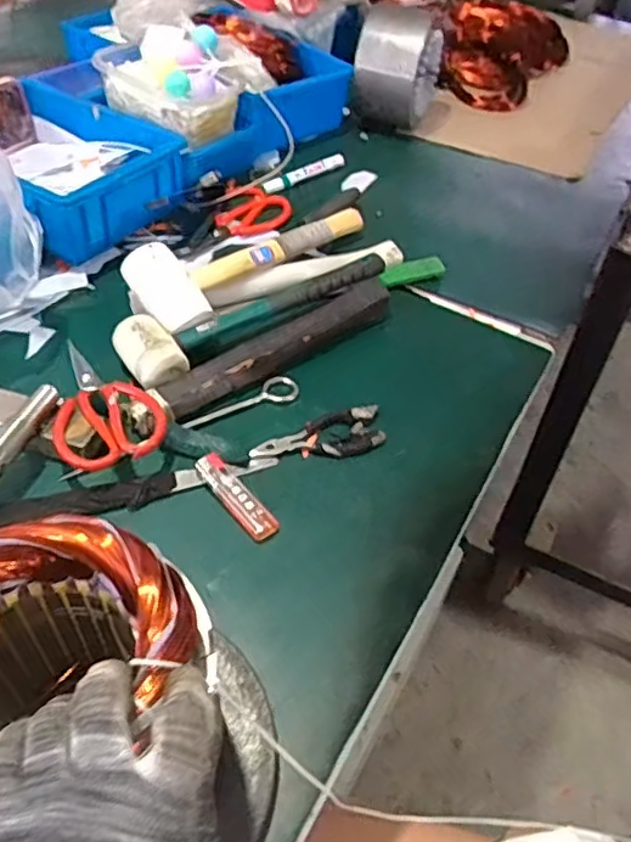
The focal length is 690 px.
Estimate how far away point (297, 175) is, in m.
0.897
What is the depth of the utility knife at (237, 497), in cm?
54.9
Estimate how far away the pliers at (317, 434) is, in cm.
59.9
